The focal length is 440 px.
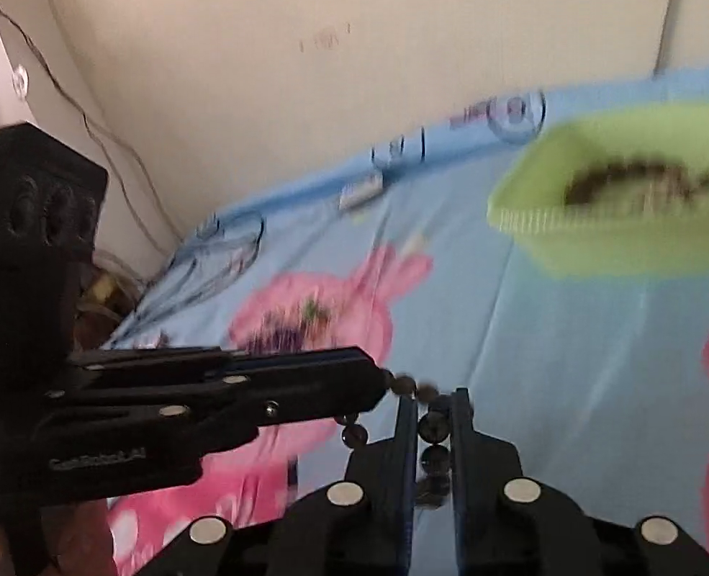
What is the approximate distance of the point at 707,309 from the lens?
16.0 cm

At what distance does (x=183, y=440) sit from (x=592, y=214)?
0.600 ft

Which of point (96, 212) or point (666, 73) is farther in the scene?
point (666, 73)

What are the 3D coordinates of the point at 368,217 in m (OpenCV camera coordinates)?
(0.015, -0.076, 0.479)

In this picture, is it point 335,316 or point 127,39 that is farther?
point 127,39

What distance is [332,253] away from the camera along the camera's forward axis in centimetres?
44.2

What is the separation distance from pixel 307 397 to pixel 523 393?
0.111 metres

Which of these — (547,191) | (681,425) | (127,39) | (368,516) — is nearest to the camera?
(368,516)

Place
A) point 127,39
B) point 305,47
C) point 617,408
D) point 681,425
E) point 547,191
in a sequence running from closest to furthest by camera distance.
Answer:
point 681,425, point 617,408, point 547,191, point 305,47, point 127,39

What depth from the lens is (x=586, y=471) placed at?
14.2 centimetres

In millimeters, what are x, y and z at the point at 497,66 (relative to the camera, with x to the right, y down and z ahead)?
(154, -258, 445)

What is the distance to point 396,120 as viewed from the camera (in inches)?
21.56

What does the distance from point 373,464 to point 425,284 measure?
0.226 m

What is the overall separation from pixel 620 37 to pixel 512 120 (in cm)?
15.9

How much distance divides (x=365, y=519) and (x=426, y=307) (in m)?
0.219

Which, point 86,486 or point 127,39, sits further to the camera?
point 127,39

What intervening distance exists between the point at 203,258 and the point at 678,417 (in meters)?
0.702

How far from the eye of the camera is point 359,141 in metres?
0.593

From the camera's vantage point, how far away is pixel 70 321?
5.68 inches

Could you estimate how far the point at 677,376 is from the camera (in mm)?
147

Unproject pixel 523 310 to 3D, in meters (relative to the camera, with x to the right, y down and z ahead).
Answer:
(0.095, 0.013, 0.236)

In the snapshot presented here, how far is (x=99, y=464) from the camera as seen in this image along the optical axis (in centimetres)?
8.0

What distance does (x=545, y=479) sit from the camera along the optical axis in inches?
5.91
